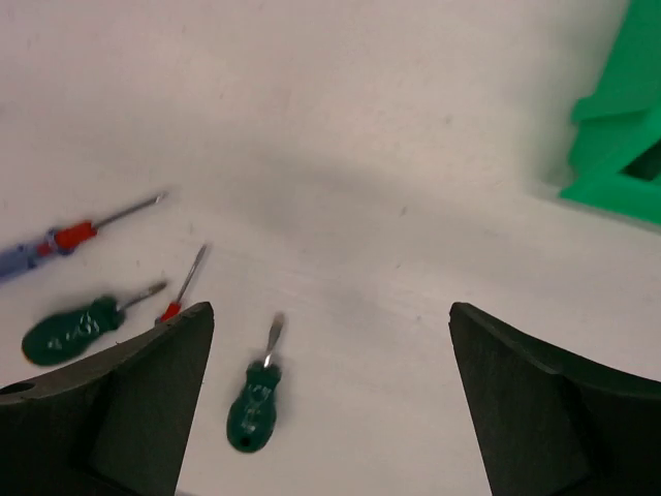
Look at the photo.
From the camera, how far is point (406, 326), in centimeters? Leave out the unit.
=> 29.0
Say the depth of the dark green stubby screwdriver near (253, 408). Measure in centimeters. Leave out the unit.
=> 27.2
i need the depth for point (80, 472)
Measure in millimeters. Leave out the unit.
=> 72
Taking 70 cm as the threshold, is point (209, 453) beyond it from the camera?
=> Nope
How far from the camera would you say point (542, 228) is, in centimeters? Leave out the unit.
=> 27.7
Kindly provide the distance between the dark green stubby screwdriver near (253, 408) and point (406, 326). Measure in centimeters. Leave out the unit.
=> 11.9
